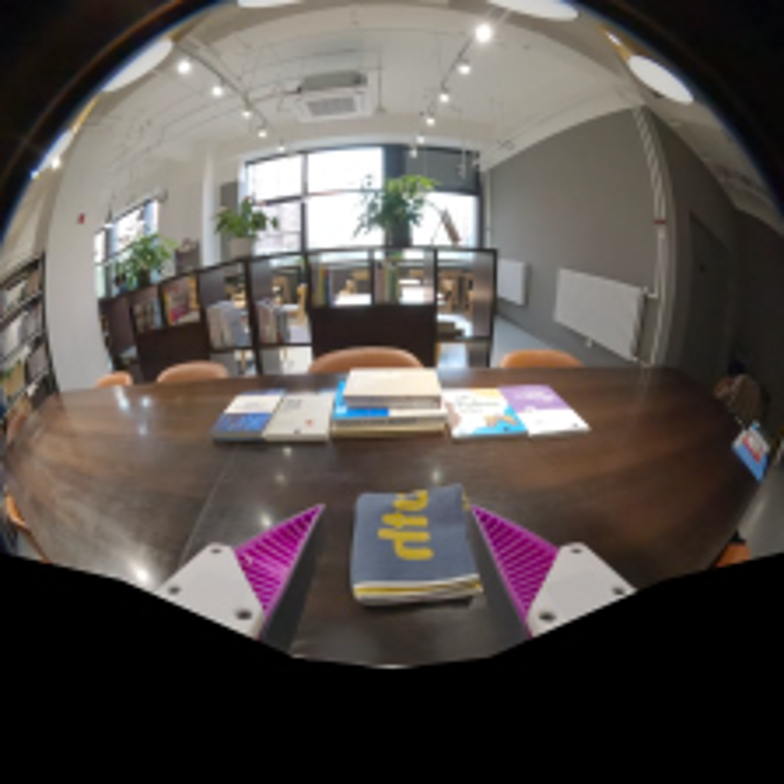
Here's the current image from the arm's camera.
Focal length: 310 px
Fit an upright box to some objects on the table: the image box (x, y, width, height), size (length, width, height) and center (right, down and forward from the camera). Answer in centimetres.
1. stack of books: [350, 483, 133, 123]; [17.6, 16.7, 5.1]; [3.1, 22.1, 39.5] cm

